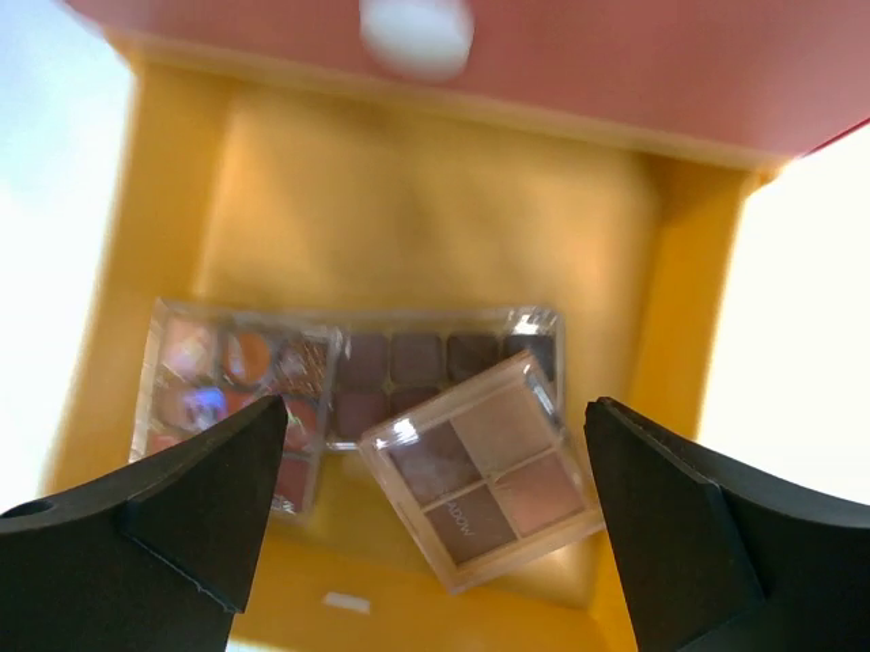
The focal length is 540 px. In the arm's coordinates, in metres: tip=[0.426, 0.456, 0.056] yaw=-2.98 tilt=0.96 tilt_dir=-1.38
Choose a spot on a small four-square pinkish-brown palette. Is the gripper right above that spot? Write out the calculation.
Small four-square pinkish-brown palette: pixel (483, 469)
Where the gripper would land: (441, 405)
Error right in the picture ≈ 0.015 m
Error up in the picture ≈ -0.023 m
Picture right, in the arm's axes = (cos(yaw), sin(yaw)) = (cos(-2.98), sin(-2.98)) = (-0.987, -0.161)
Picture up, in the arm's axes = (-sin(yaw), cos(yaw)) = (0.161, -0.987)
Move = error right × picture right + error up × picture up = 0.015 × (-0.987, -0.161) + (-0.023) × (0.161, -0.987) = (-0.019, 0.020) m
Goal = tip + move = (0.426, 0.456) + (-0.019, 0.020) = (0.407, 0.476) m
Distance to move = √((-0.019)² + 0.020²) = 0.028 m
Lined up (within 0.02 m)? 0.028 ≥ 0.02, so no
